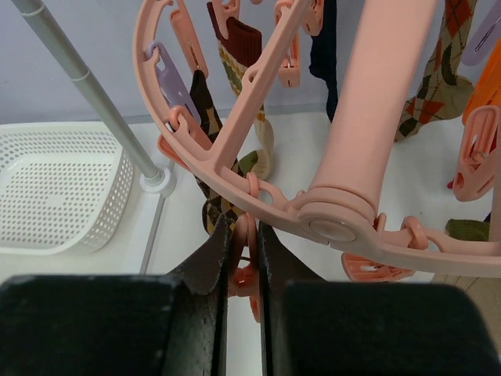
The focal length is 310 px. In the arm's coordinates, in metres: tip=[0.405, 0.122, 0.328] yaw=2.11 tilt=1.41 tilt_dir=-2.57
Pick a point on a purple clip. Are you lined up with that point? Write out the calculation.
Purple clip: at (174, 90)
Spot straight below the gripper: (246, 224)
Error right in the image ~ -0.040 m
Error up in the image ~ 0.081 m
Image right, in the arm's axes = (cos(yaw), sin(yaw)) = (cos(2.11), sin(2.11)) = (-0.513, 0.858)
Image up, in the arm's axes = (-sin(yaw), cos(yaw)) = (-0.858, -0.513)
Move = error right * image right + error up * image up = -0.040 * (-0.513, 0.858) + 0.081 * (-0.858, -0.513) = (-0.049, -0.076) m
New position = tip + move = (0.405, 0.122) + (-0.049, -0.076) = (0.356, 0.046) m
Length of the move = sqrt((-0.049)**2 + (-0.076)**2) = 0.090 m
Lined up (within 0.02 m)? 0.090 >= 0.02, so no
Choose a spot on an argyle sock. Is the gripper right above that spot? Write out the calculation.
Argyle sock: at (240, 39)
Spot straight below the gripper: (246, 224)
Error right in the image ~ -0.008 m
Error up in the image ~ 0.163 m
Image right, in the arm's axes = (cos(yaw), sin(yaw)) = (cos(2.11), sin(2.11)) = (-0.513, 0.858)
Image up, in the arm's axes = (-sin(yaw), cos(yaw)) = (-0.858, -0.513)
Move = error right * image right + error up * image up = -0.008 * (-0.513, 0.858) + 0.163 * (-0.858, -0.513) = (-0.136, -0.090) m
New position = tip + move = (0.405, 0.122) + (-0.136, -0.090) = (0.269, 0.032) m
Length of the move = sqrt((-0.136)**2 + (-0.090)**2) = 0.163 m
Lined up (within 0.02 m)? 0.163 >= 0.02, so no
